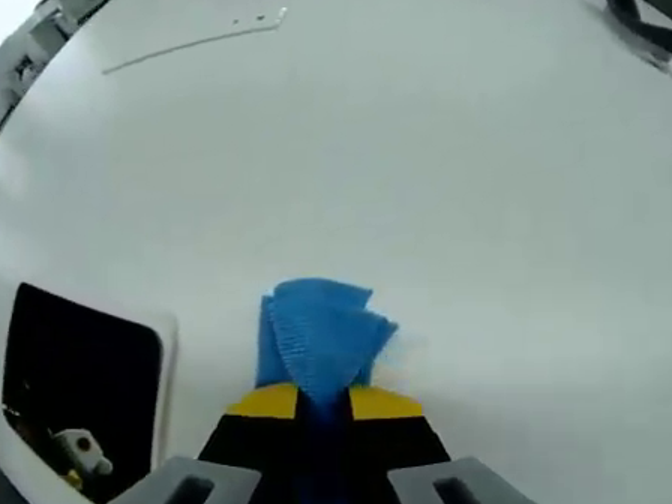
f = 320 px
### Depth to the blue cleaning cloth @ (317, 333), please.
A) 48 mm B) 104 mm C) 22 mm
B) 104 mm

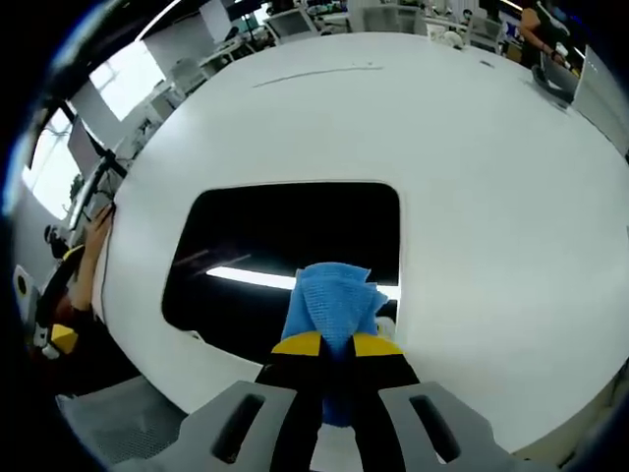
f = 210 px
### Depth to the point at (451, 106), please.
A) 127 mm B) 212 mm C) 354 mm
B) 212 mm

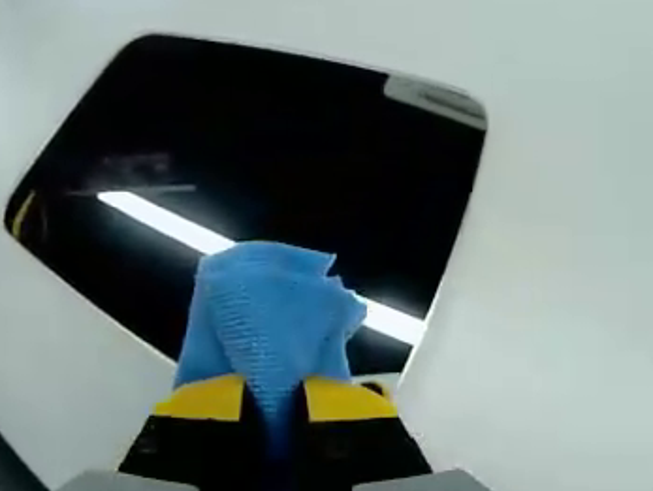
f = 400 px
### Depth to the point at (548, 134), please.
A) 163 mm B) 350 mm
A) 163 mm

